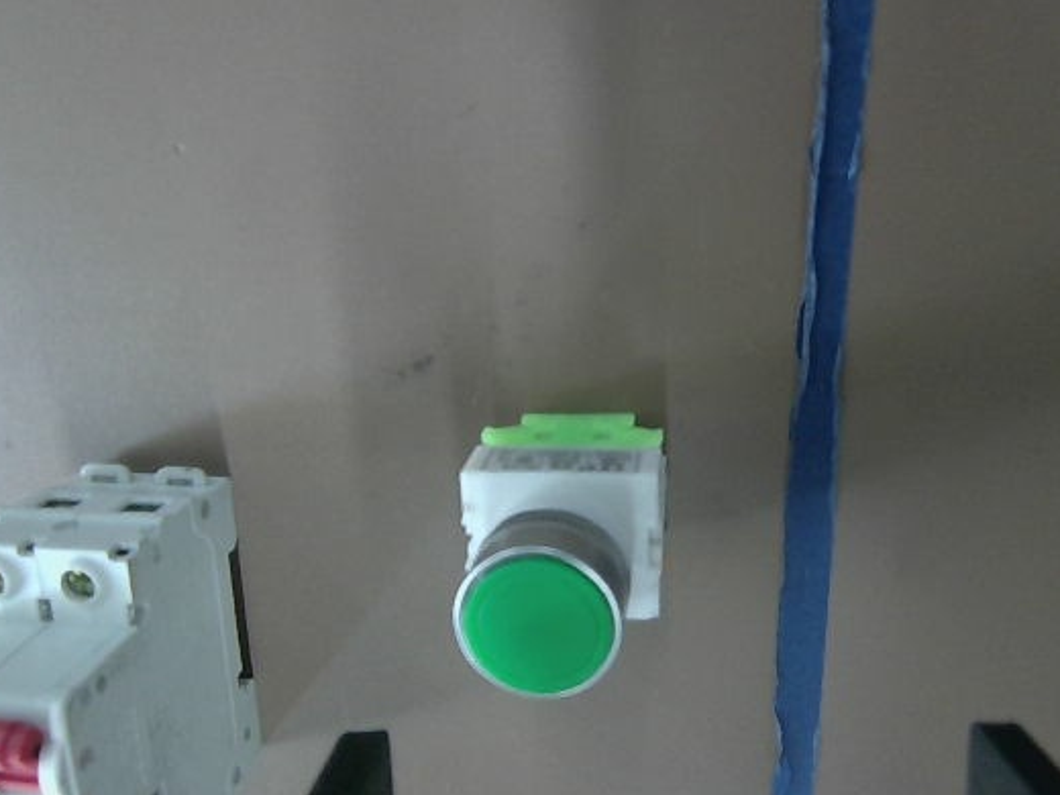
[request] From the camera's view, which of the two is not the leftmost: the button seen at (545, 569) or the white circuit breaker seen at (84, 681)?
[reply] the button
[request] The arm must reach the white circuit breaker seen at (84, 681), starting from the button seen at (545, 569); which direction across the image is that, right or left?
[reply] left
